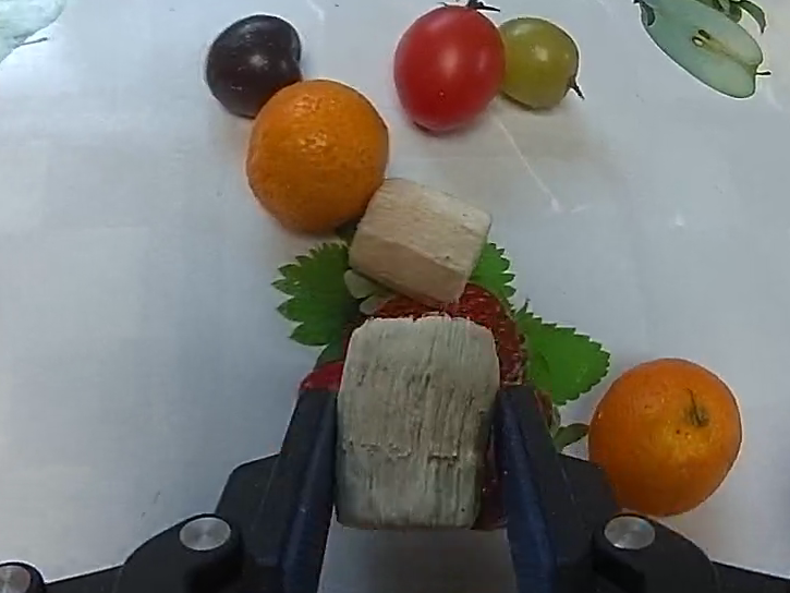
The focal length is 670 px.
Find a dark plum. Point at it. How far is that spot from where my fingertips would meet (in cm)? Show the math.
Where the fingertips would meet: pixel (412, 408), depth ≈ 13.1 cm
Dark plum: pixel (253, 64), depth ≈ 16.5 cm
Forward = object depth - fingertip depth = 16.5 - 13.1 = 3.4 cm
Right of the fingertips ≈ -4.1 cm
Down from the fingertips ≈ -7.8 cm
Distance = sqrt(forward^2 + right^2 + down^2) = sqrt(3.4^2 + (-4.1)^2 + (-7.8)^2) = 9.4 cm
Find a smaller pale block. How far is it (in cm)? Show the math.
Position in the image: (418, 242)
Opposite edges: (363, 217), (474, 266)
Span in pixels = sqrt((474 - 363)^2 + (266 - 217)^2) = 121 px
Actual span ≈ 2.6 cm
Distance = focal length * actual span / span in pixels = 670 * 2.6 / 121 = 14.4 cm
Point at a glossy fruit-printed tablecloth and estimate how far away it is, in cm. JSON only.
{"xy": [721, 195], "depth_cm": 19.9}
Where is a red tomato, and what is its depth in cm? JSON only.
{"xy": [449, 68], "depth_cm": 16.9}
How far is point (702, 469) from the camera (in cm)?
12.4
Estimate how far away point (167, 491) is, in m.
0.126
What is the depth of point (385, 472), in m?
0.108
